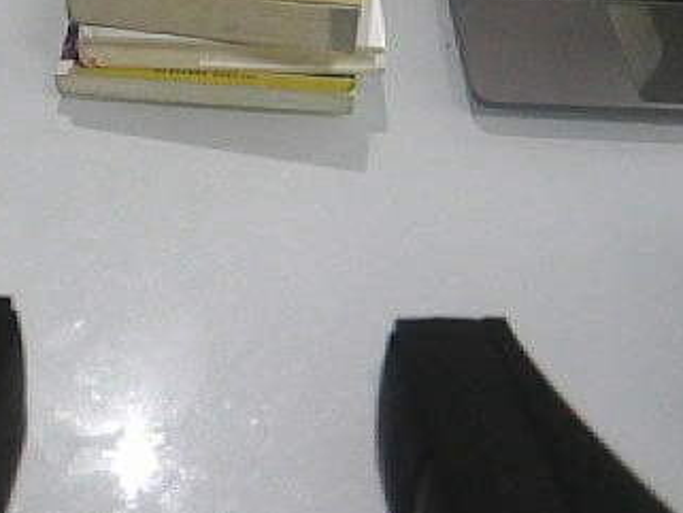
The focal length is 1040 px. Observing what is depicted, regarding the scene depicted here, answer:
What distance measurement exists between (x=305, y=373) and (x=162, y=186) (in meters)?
0.121

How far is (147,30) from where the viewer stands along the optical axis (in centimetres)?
50.3

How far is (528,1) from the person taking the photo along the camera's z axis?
23.66 inches

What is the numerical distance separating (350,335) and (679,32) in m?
0.281

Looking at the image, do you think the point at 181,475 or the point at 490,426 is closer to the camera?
the point at 490,426

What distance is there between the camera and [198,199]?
488 mm

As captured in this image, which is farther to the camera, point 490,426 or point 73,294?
point 73,294

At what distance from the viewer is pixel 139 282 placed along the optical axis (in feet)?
1.484

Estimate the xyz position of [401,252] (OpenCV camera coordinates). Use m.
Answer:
(0.027, -0.002, 0.481)

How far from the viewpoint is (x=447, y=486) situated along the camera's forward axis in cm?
8.9

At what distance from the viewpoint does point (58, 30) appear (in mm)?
558

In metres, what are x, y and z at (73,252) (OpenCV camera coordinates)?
(-0.119, -0.001, 0.458)

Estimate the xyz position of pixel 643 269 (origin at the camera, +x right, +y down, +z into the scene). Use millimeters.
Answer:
(133, 4, 490)

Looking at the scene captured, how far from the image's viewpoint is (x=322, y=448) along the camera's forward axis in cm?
41.2

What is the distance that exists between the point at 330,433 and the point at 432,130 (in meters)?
0.185

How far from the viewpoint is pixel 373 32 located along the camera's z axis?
1.718ft

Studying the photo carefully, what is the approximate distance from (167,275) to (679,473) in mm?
216

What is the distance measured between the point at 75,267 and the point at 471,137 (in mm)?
211

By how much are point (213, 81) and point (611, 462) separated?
447 mm

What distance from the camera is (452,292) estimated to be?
0.469 metres

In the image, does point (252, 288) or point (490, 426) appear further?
point (252, 288)

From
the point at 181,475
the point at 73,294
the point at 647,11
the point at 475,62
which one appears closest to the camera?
the point at 181,475

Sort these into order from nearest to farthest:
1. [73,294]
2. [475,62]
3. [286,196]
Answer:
[73,294], [286,196], [475,62]
